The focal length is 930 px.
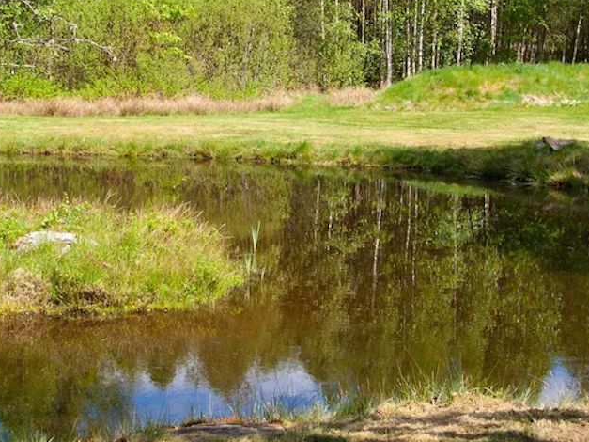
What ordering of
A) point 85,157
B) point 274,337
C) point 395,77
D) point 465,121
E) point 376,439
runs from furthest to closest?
point 395,77
point 465,121
point 85,157
point 274,337
point 376,439

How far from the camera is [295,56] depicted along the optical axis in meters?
44.5

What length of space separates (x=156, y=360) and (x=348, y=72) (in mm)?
34499

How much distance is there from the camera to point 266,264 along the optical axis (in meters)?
17.0

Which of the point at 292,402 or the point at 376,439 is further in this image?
the point at 292,402

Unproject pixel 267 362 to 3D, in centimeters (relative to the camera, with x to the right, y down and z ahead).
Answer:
(-35, 180, 1207)

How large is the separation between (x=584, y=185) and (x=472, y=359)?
13.7m

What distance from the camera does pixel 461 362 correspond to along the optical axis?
12.1 meters

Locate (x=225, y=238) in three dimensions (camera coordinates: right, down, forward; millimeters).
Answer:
(-1345, 333, 18220)

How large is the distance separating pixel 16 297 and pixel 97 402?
3679 millimetres

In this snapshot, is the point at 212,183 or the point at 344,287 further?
the point at 212,183

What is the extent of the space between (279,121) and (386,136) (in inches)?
215

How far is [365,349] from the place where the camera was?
12592 millimetres

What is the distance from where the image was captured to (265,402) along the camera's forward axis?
10436 millimetres

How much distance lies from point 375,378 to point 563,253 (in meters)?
8.12

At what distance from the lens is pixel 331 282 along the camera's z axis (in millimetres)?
16048

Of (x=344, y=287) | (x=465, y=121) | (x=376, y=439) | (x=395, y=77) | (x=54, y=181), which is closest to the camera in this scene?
(x=376, y=439)

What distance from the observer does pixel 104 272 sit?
1422 centimetres

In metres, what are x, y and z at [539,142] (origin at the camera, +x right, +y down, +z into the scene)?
(7.14, -2.30, 27.26)

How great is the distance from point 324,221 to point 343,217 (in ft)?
2.16

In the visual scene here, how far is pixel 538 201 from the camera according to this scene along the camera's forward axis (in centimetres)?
2367

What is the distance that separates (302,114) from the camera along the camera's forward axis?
37911mm

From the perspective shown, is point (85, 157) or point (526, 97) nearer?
point (85, 157)
